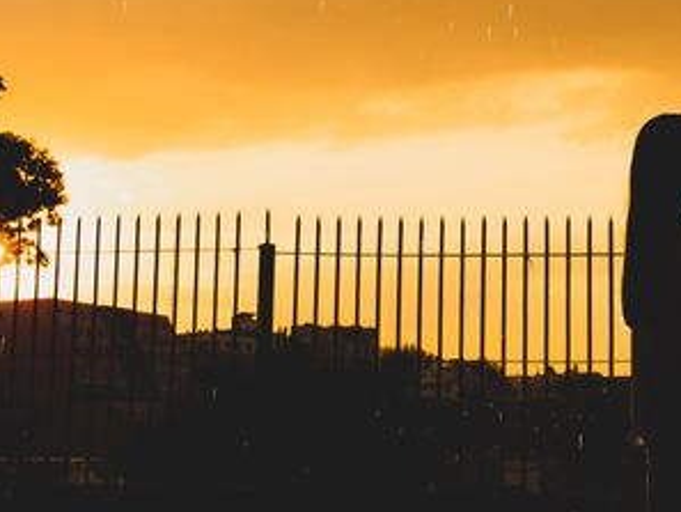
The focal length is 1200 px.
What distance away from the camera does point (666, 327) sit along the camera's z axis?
3906 mm

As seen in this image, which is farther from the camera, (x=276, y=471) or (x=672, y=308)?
(x=276, y=471)

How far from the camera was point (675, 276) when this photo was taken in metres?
3.90

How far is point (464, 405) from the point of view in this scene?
11494mm

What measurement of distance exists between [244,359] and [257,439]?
1249 mm

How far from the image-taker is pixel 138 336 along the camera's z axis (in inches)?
505

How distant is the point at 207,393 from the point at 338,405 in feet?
5.26

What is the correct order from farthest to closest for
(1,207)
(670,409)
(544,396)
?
(1,207) > (544,396) > (670,409)

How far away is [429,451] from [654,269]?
30.5 ft

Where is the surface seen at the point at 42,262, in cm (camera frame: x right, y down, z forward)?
(-317, 8, 1330)

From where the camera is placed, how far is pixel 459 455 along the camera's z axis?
1199cm

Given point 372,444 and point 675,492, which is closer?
point 675,492

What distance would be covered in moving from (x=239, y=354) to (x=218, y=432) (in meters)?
3.90

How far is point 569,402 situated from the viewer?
36.6 feet

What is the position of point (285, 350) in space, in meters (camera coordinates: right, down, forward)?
(-0.52, 0.91, 11.69)

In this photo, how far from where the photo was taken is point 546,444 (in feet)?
38.6

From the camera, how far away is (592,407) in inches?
475

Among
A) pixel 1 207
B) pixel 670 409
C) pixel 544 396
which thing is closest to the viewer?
pixel 670 409

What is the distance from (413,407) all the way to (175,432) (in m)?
3.70

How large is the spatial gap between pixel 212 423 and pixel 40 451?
11.4 ft

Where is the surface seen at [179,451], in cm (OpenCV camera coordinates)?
(-210, 259, 1620)

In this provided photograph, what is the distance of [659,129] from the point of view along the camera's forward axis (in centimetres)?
406

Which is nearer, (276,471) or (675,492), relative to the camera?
(675,492)
